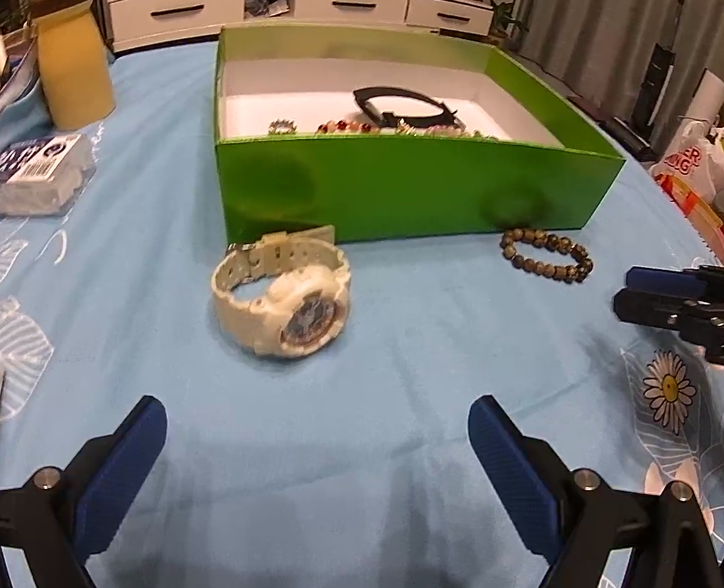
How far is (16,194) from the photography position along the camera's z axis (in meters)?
0.179

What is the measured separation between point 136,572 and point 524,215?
297 mm

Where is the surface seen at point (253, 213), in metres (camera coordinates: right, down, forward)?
(-0.054, -0.041, 0.186)

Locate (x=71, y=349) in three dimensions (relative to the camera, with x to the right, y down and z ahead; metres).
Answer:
(-0.143, 0.029, 0.151)

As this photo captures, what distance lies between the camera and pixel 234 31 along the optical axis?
0.262 metres

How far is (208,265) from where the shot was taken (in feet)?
0.646

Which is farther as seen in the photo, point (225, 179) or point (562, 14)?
point (562, 14)

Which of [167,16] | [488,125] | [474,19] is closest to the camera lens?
[488,125]

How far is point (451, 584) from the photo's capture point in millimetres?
125

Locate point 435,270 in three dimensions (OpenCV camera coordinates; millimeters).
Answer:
(43, -14, 225)

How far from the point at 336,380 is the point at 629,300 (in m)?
0.168

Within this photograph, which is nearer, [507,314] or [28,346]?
[28,346]

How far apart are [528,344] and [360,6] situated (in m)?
1.965

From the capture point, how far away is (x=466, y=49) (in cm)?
33.2

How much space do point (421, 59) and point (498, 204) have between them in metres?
0.205

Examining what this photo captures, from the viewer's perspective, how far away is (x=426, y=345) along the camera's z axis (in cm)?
19.3

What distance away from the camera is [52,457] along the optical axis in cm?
11.9

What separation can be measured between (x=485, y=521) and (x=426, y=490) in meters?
0.033

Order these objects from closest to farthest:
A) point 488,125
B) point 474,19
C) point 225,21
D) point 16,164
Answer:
point 16,164
point 488,125
point 225,21
point 474,19

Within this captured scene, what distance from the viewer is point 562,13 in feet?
5.917

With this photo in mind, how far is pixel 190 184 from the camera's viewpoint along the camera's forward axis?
23.3 cm

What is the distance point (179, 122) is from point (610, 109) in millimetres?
2546

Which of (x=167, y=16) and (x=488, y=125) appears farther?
(x=167, y=16)
